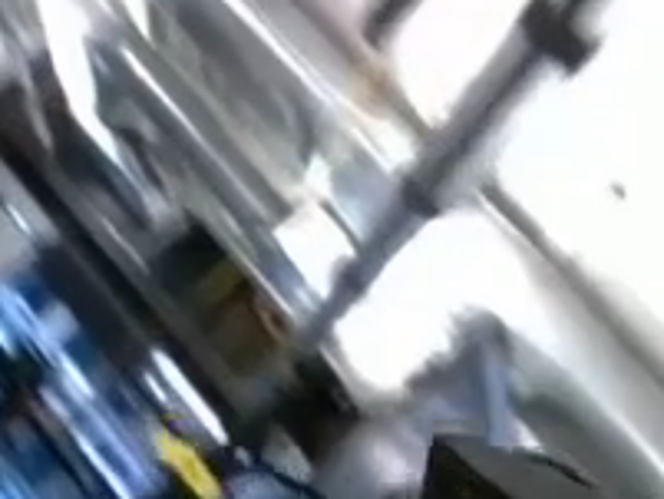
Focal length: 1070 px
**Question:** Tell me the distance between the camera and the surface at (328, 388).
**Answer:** approximately 1.38 meters

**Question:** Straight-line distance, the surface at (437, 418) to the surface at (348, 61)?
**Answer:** approximately 3.21 meters

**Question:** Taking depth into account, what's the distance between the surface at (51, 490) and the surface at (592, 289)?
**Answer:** approximately 2.55 meters

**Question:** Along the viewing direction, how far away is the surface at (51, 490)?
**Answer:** approximately 4.95 meters

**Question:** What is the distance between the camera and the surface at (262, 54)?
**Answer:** approximately 4.62 meters

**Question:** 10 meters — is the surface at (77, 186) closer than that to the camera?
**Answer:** yes

